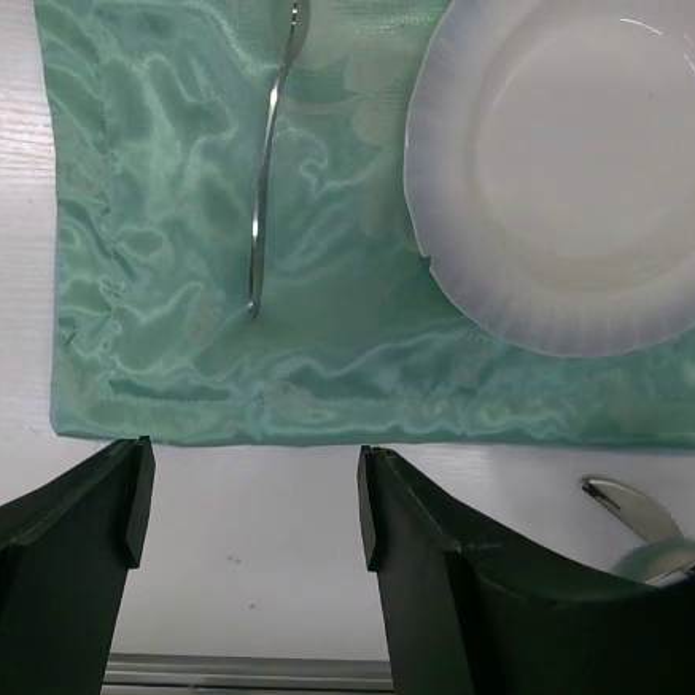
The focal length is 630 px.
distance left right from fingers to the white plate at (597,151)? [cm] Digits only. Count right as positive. 16.6
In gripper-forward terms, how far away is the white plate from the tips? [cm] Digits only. 21.1
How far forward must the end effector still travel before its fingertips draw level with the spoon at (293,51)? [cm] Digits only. 23.0
